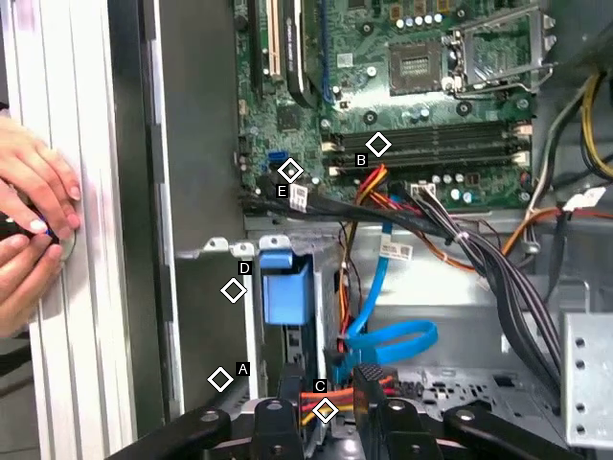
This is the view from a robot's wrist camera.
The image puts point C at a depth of 0.202 m.
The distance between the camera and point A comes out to 0.292 m.
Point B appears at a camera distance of 0.316 m.
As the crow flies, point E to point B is 0.080 m.
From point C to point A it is 0.118 m.
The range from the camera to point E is 0.340 m.
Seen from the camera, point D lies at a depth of 0.336 m.
